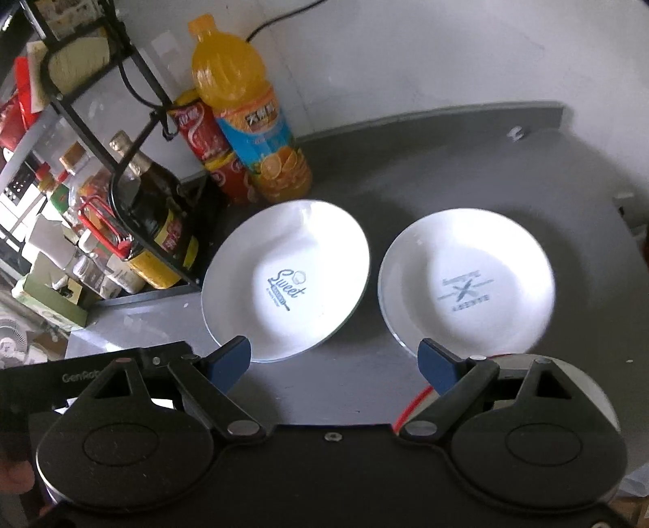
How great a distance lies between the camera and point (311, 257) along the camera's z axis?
360 millimetres

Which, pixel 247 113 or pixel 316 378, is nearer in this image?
pixel 316 378

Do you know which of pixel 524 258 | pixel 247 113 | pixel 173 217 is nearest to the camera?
pixel 524 258

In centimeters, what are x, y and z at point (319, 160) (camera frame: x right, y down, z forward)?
(-2.2, -16.1, 45.0)

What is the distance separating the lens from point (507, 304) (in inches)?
9.94

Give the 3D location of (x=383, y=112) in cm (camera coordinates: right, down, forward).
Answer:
(7.4, -22.3, 39.9)

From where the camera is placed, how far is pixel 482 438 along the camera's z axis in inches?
1.87

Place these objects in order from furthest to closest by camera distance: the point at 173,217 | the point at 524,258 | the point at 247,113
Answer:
the point at 173,217, the point at 247,113, the point at 524,258

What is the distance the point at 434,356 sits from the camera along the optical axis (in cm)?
10.5

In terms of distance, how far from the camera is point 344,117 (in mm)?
407

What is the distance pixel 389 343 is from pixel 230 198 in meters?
0.323

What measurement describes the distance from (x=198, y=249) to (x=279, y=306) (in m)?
0.167

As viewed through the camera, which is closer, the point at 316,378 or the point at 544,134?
the point at 316,378

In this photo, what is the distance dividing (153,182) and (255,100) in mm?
182

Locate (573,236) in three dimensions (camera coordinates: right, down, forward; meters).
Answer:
(0.280, -0.031, 0.266)

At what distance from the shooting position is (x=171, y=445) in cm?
4.4

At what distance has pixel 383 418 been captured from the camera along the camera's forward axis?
23.3cm

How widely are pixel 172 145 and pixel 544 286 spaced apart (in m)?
0.529

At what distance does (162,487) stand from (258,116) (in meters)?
0.359

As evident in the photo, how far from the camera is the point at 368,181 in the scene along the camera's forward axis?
1.337ft

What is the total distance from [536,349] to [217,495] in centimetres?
28.1

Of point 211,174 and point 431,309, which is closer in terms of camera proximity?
point 431,309

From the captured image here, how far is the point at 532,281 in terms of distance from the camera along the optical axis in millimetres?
247
